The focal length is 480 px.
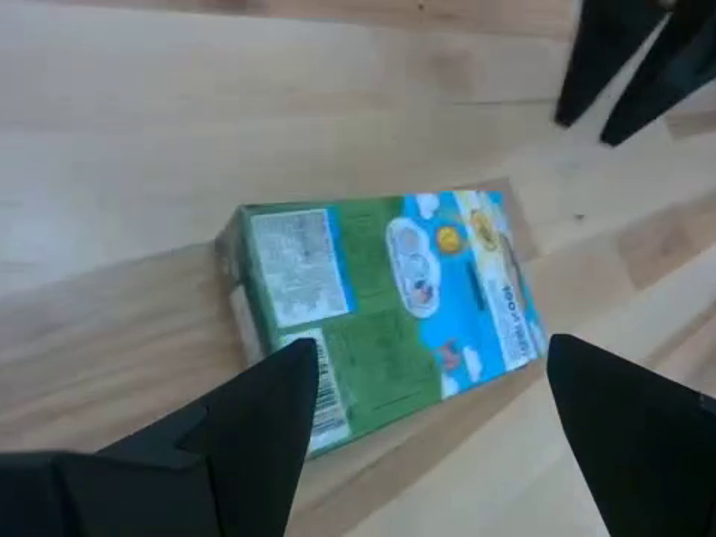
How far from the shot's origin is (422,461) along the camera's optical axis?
17.6 centimetres

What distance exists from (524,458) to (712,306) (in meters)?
0.235

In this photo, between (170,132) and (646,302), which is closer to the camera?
(170,132)

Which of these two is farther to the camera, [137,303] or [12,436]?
[137,303]

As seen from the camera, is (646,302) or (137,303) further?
(646,302)

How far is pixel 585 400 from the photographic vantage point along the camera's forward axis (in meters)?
0.086

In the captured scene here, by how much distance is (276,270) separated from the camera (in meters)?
0.136

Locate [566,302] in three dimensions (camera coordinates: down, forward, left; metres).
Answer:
(0.018, 0.247, -0.110)

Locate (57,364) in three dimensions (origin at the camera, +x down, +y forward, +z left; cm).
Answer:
(2.5, 13.0, 7.8)

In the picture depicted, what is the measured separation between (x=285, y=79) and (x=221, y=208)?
0.065 meters

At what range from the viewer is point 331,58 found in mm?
212

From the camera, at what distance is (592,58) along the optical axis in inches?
8.85

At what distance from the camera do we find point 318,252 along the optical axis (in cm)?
14.3

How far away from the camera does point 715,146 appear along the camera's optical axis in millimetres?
424

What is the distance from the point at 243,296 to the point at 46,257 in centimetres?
5.3

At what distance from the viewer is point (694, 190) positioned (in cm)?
37.5

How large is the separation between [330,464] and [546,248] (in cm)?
16.2
